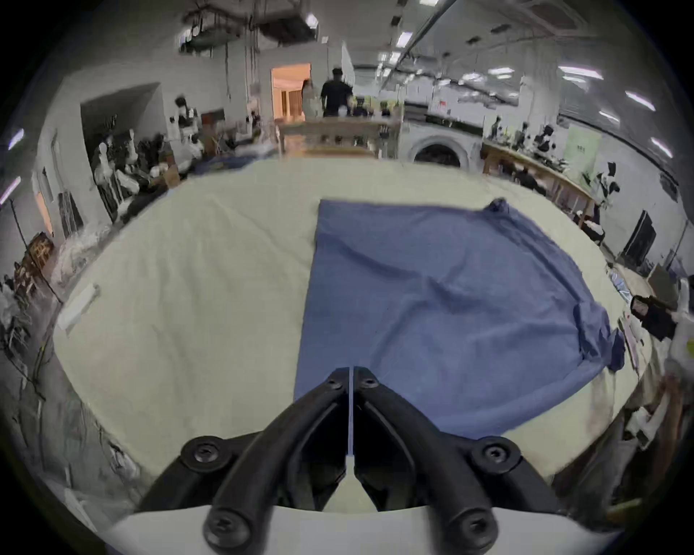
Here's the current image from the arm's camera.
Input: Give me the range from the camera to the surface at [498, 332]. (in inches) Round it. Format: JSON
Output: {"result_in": 8}
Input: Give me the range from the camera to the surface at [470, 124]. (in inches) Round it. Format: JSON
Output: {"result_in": 37}
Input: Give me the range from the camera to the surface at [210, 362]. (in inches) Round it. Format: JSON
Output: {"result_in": 7}
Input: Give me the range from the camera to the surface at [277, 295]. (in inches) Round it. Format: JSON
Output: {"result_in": 10}
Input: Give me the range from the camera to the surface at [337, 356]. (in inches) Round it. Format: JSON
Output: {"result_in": 8}
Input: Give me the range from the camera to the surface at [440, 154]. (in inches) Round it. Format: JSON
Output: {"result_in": 45}
